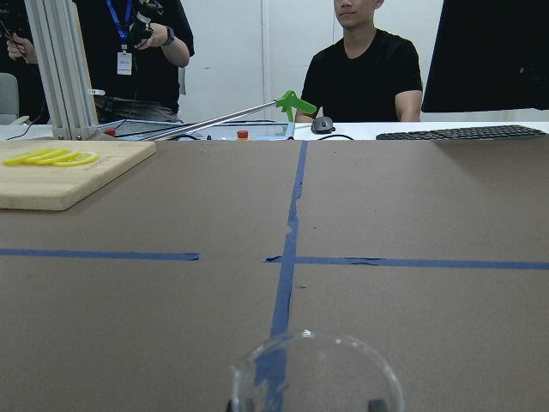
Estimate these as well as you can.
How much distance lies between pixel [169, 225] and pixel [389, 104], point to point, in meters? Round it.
1.39 meters
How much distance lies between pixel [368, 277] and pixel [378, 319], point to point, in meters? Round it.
0.05 meters
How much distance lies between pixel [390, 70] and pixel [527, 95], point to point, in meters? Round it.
0.88 meters
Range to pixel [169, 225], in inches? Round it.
15 inches
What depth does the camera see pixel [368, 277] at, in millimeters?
289 millimeters
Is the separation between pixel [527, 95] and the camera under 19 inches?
nope
